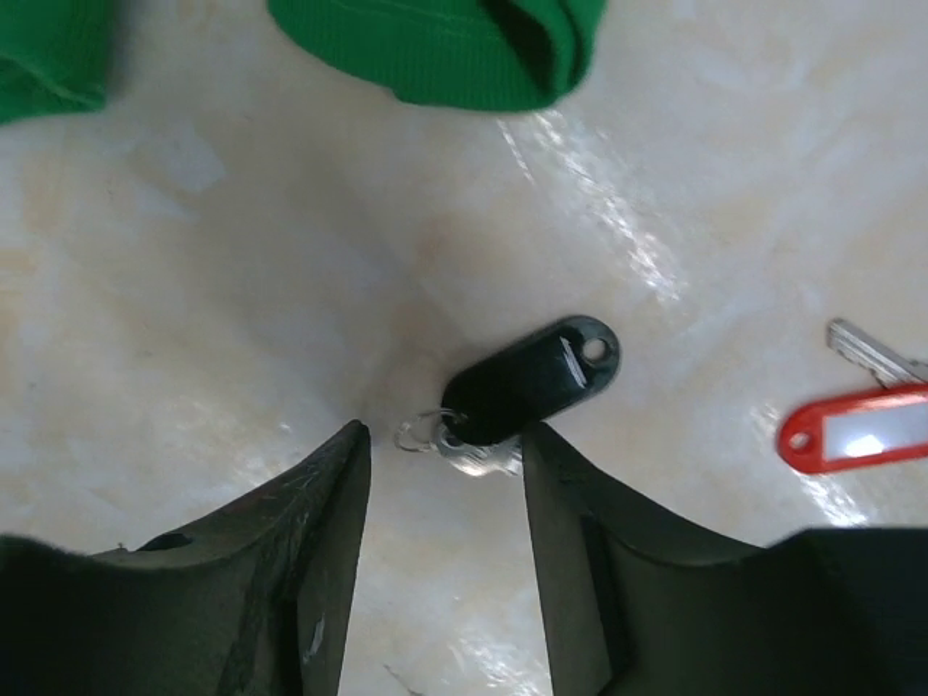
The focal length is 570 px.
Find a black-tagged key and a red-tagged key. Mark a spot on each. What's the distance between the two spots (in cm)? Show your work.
Black-tagged key: pixel (566, 363), depth: about 14.3 cm
Red-tagged key: pixel (867, 428), depth: about 15.5 cm
Offset in the image plane: about 8.8 cm
Depth offset = 15.5 - 14.3 = 1.2 cm
Distance = sqrt(offset in the image plane^2 + depth offset^2) = sqrt(8.8^2 + 1.2^2) = 8.9 cm
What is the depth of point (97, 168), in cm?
12.5
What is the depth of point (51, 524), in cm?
15.5
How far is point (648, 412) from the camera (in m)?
0.15
